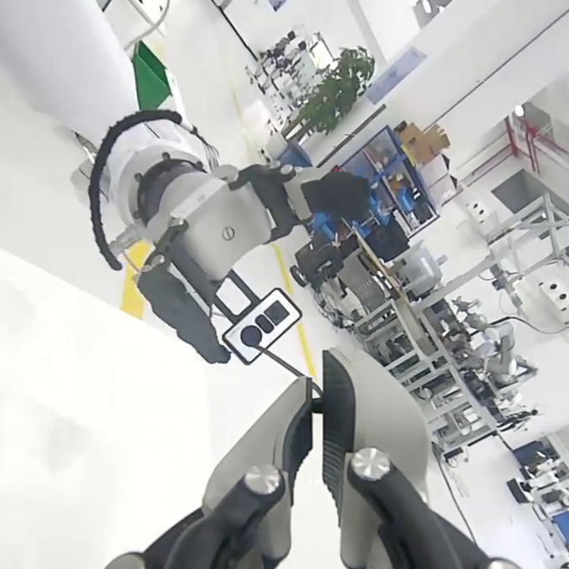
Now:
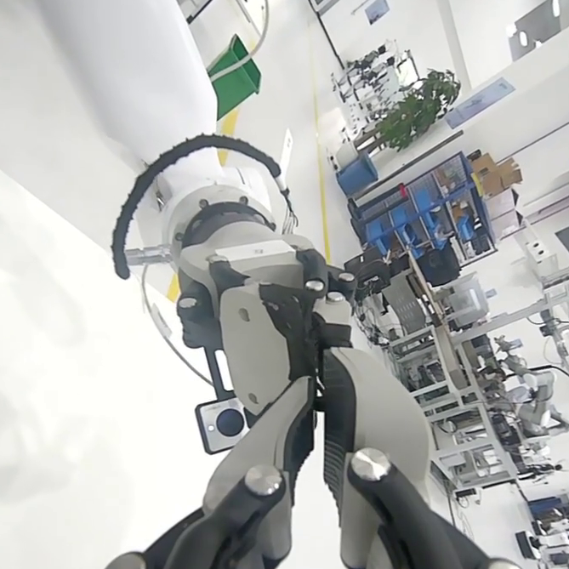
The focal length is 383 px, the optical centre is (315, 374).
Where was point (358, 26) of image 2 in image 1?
[263, 15]
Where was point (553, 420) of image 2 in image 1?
[520, 368]
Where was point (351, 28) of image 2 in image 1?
[257, 18]
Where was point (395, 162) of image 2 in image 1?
[326, 146]
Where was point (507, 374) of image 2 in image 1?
[470, 333]
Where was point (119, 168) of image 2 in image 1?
[44, 194]
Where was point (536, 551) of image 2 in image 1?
[528, 494]
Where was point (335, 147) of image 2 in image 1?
[264, 140]
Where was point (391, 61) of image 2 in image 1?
[303, 46]
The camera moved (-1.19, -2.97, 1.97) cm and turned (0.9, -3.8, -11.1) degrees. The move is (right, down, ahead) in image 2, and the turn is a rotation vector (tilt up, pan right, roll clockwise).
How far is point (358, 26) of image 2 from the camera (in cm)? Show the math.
In image 1: (263, 15)
Lens distortion: small
Without the rotation = (263, 15) rotated by (-0.9, 3.8, 11.1) degrees = (357, 26)
Parallax in x = 357 - 358 = -1 px, too small to triangulate
Depth by eye: about 612.7 cm
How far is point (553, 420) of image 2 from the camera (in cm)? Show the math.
In image 1: (520, 368)
Lens distortion: small
Without the rotation = (520, 368) rotated by (-0.9, 3.8, 11.1) degrees = (551, 418)
Parallax in x = 551 - 553 = -2 px, too small to triangulate
Depth by eye: about 427.5 cm
